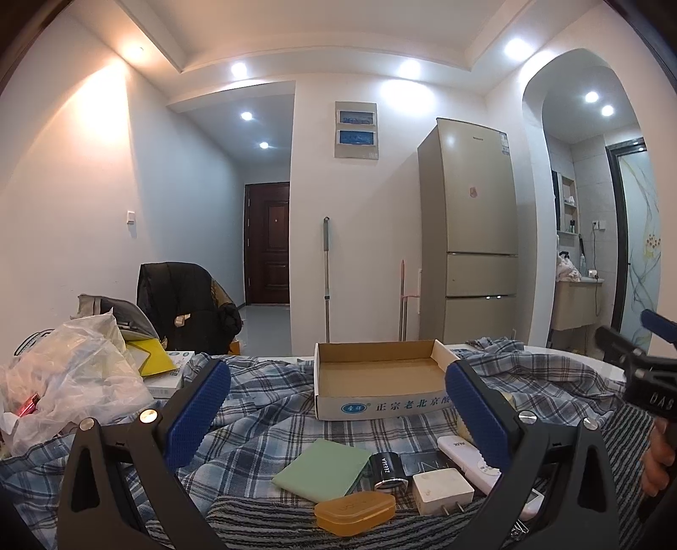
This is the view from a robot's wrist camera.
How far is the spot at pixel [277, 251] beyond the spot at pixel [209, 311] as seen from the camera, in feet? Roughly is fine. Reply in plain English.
Approximately 10ft.

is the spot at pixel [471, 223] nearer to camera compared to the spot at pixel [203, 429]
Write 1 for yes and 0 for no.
0

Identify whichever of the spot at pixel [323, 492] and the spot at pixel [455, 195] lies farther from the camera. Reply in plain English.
My answer is the spot at pixel [455, 195].

